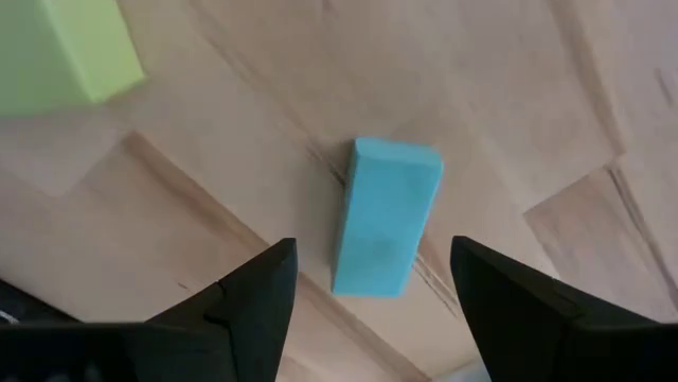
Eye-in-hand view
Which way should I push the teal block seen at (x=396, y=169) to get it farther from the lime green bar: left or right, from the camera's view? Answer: right
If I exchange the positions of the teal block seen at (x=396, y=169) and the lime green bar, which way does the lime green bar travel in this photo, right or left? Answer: right
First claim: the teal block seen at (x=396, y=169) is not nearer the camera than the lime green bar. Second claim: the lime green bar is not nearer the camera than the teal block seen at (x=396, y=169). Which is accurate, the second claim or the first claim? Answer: the first claim
